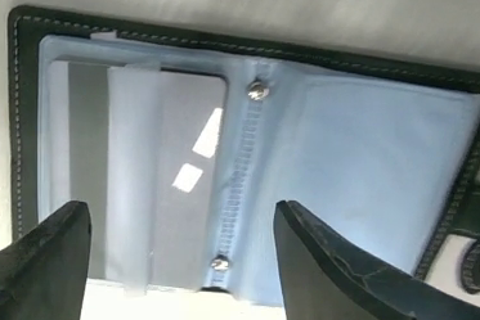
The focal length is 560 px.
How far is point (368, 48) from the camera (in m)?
0.172
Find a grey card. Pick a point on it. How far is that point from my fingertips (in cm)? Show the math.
Where the fingertips would meet: pixel (180, 211), depth ≈ 15.0 cm
Grey card: pixel (183, 115), depth ≈ 17.4 cm
Forward = object depth - fingertip depth = 17.4 - 15.0 = 2.4 cm
Right of the fingertips ≈ 0.1 cm
Down from the fingertips ≈ -2.7 cm
Straight-line distance = √(forward² + right² + down²) = √(2.4² + 0.1² + (-2.7)²) = 3.6 cm
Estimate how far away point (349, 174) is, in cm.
18.3
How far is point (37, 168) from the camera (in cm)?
19.0
